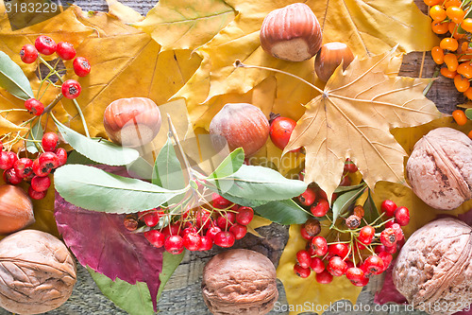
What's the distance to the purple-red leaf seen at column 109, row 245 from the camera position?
about 31.4 centimeters
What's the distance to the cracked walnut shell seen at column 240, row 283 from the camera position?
about 30.8 centimeters
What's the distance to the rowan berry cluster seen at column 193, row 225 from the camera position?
about 31.5 centimeters
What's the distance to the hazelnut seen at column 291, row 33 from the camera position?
about 30.0 centimeters
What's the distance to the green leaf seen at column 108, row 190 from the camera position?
about 28.7 centimeters
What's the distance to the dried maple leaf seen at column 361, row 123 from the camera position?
about 31.1 centimeters
